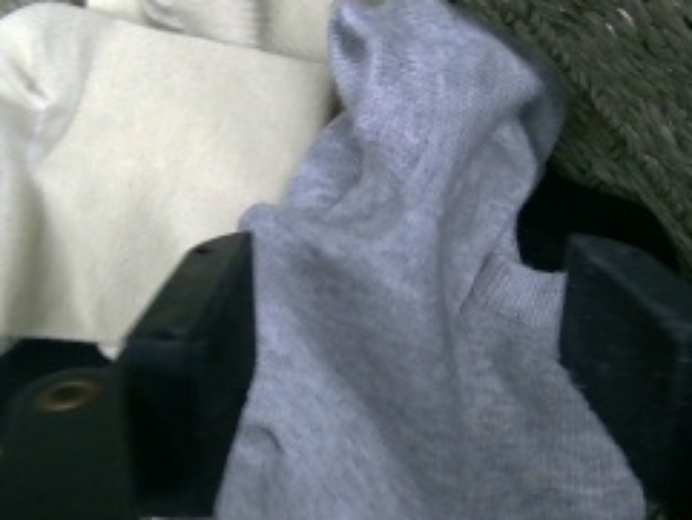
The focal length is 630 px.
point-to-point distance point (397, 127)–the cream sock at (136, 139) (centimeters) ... 7
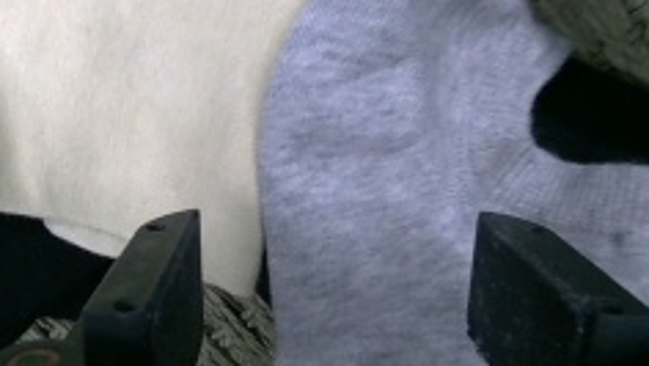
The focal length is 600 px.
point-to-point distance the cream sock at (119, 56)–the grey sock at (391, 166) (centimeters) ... 6
